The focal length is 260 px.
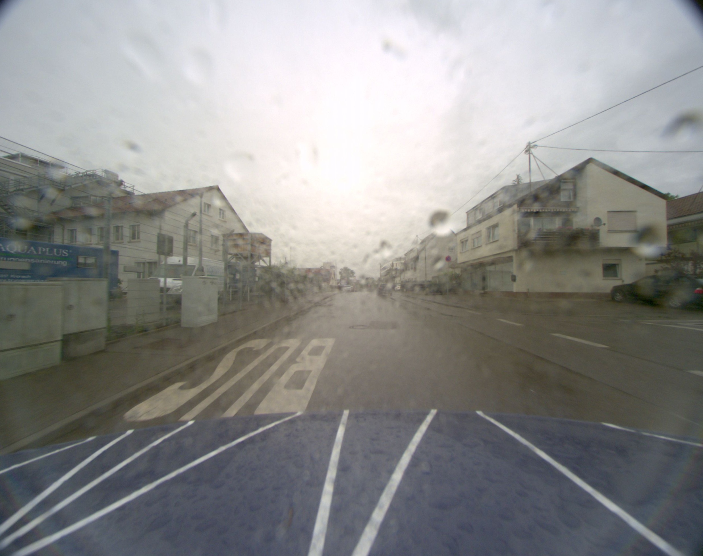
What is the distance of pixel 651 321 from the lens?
11.4 meters

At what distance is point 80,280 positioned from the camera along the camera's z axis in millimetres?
12689

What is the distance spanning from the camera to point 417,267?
49.8m

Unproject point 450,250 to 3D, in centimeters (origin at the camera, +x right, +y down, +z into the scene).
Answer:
(1826, -499, 4806)

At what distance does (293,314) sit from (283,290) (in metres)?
6.26

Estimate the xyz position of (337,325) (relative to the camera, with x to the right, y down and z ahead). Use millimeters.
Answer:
(-521, 1773, 9629)

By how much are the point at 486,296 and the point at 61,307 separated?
2415 centimetres

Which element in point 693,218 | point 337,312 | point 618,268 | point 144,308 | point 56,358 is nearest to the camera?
point 56,358

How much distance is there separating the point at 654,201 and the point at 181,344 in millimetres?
27431

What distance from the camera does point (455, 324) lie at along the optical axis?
9.88m

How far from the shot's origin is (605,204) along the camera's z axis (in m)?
17.6

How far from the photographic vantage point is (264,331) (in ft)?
27.2

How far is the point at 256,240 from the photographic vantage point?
1993 cm

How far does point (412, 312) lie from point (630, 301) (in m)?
13.4

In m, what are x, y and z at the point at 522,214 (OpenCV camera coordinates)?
(12.04, -4.46, 18.54)

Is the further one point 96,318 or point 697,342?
point 697,342

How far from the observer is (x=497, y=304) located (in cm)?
1650

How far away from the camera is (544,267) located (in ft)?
61.0

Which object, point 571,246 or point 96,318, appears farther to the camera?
point 571,246

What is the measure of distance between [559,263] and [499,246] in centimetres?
393

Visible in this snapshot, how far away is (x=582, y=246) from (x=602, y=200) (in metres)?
3.75

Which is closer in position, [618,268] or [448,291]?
[618,268]

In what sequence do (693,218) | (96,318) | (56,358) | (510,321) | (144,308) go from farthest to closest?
(693,218) > (510,321) > (144,308) > (96,318) > (56,358)
